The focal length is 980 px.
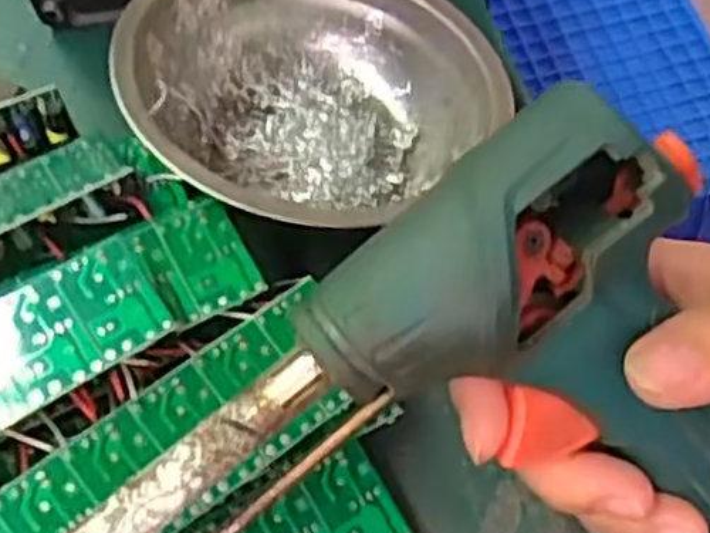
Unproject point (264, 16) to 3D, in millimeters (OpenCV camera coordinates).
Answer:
(-32, -91, 370)

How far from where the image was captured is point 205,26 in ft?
1.193

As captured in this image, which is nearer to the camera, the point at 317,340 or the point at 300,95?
the point at 317,340

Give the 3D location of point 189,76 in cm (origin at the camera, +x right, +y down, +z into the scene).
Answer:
(-5.7, -6.7, 35.9)

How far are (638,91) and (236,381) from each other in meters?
0.824

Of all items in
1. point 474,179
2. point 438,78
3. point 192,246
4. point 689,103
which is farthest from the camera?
point 689,103

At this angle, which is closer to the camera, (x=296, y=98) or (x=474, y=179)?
(x=474, y=179)

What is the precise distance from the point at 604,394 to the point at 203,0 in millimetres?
209

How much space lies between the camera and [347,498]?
0.284 metres

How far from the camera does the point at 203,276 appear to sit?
11.58 inches

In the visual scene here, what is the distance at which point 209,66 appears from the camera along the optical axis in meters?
0.367

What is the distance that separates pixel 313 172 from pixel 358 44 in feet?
0.194

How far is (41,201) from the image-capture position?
295 millimetres

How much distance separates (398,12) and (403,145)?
0.050m

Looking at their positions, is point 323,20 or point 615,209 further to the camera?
point 323,20

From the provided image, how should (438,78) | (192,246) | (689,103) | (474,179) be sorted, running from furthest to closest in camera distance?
(689,103)
(438,78)
(192,246)
(474,179)

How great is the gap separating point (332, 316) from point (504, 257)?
40 mm

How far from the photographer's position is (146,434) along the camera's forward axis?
26.9 centimetres

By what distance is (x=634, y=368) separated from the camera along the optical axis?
0.727 ft

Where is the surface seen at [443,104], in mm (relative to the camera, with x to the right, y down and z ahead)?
(33, -60, 368)

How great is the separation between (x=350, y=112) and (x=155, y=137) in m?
0.095

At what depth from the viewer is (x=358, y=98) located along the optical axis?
38.0 cm

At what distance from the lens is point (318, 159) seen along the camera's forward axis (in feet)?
1.171
